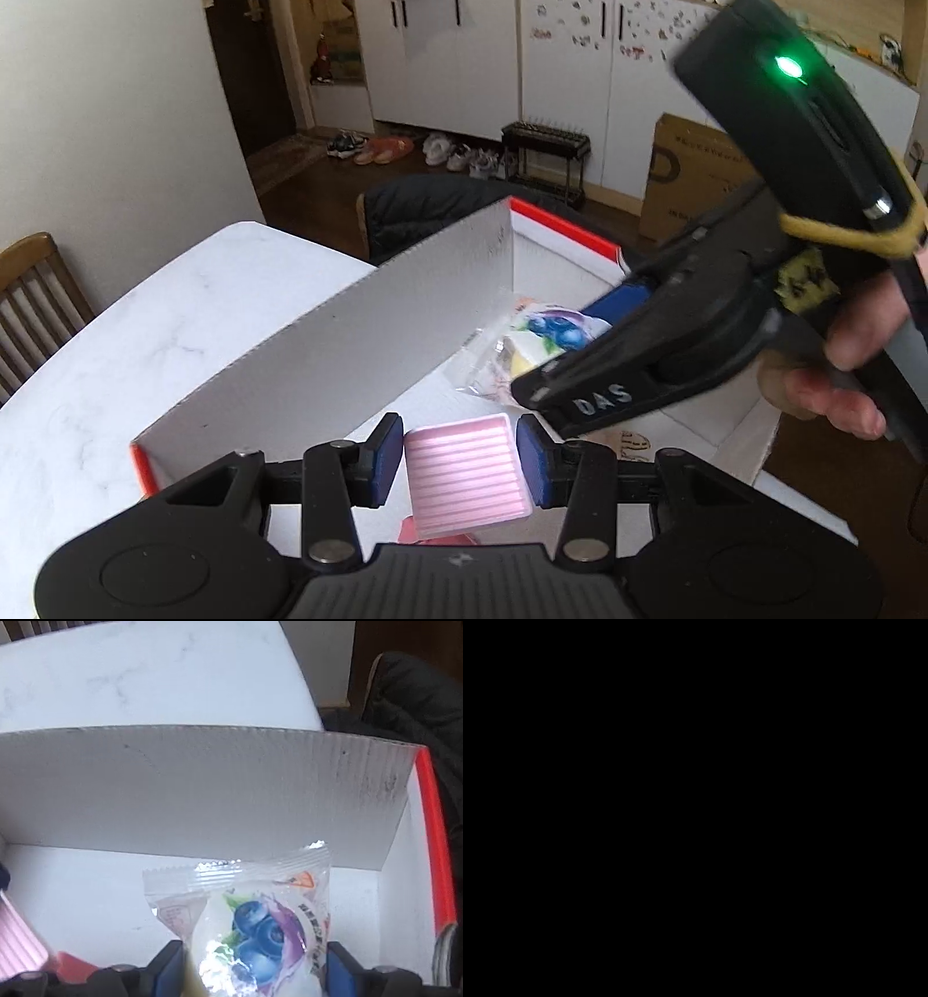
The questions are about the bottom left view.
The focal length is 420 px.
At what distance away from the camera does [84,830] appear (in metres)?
0.269

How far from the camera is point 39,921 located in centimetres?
25.4

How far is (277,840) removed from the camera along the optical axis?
247 millimetres

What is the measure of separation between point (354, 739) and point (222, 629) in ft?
1.184

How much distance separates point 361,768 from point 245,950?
4.21 inches

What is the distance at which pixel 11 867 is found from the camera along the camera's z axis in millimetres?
283

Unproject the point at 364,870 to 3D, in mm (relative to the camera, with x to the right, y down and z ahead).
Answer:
(84, 38, 256)

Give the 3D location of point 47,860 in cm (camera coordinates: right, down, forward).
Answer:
(-13.4, 3.4, 28.4)

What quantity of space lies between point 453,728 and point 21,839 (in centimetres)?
34.6

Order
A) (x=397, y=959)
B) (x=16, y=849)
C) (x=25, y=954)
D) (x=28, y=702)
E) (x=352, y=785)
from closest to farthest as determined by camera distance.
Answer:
(x=25, y=954)
(x=397, y=959)
(x=352, y=785)
(x=16, y=849)
(x=28, y=702)

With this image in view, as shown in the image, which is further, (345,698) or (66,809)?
(345,698)

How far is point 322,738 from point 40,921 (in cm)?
20.9

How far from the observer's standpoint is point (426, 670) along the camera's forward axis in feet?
1.152

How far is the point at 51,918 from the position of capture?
255mm

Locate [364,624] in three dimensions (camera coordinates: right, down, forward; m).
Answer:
(0.685, -0.995, 2.011)

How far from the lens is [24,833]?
0.921ft

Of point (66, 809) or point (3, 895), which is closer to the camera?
point (3, 895)

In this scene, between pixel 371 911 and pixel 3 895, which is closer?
pixel 3 895

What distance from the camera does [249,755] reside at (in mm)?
201

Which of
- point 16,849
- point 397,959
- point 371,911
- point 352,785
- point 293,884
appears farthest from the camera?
point 16,849

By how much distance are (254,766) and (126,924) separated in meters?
0.126

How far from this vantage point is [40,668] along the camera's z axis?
0.476 metres

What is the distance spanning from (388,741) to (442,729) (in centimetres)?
17.6
